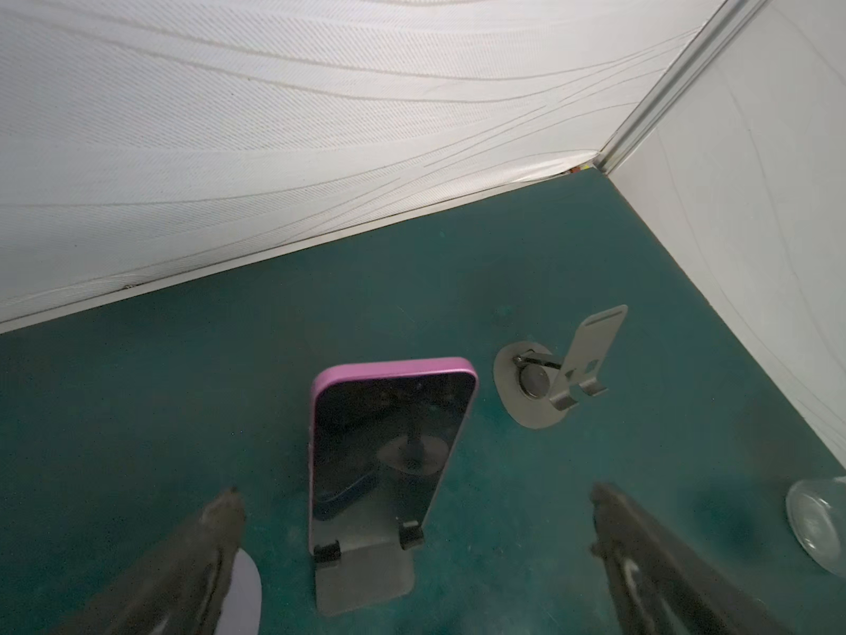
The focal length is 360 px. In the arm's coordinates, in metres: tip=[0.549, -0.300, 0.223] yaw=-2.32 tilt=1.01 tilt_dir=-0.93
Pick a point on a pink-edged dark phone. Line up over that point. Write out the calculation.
Pink-edged dark phone: at (389, 411)
Where the gripper would land: (354, 522)
Error right in the picture ≈ 0.001 m
Error up in the picture ≈ 0.038 m
Picture right, in the arm's axes = (cos(yaw), sin(yaw)) = (cos(-2.32), sin(-2.32)) = (-0.681, -0.732)
Picture up, in the arm's axes = (-sin(yaw), cos(yaw)) = (0.732, -0.681)
Move = error right · picture right + error up · picture up = 0.001 · (-0.681, -0.732) + 0.038 · (0.732, -0.681) = (0.027, -0.027) m
Goal = tip + move = (0.549, -0.300) + (0.027, -0.027) = (0.576, -0.327) m
Distance to move = √(0.027² + (-0.027)²) = 0.038 m
Lined up before the move (within 0.02 m)? 0.038 ≥ 0.02, so no
